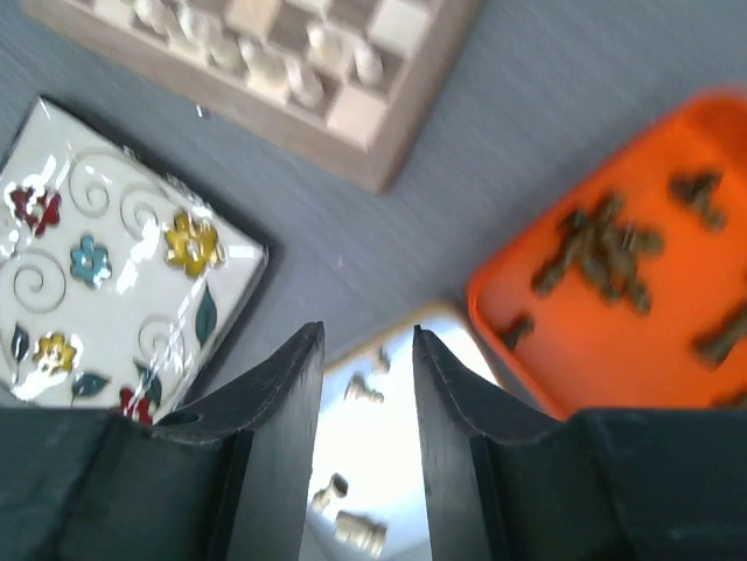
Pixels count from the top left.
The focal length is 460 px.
Which border of the image, left or right, is nearer to the orange tray seen at column 592, row 353? -> right
If one arm comes in from the left edge of the photo and another from the right, which arm is nearer to the orange tray seen at column 592, row 353, left or right? -> right
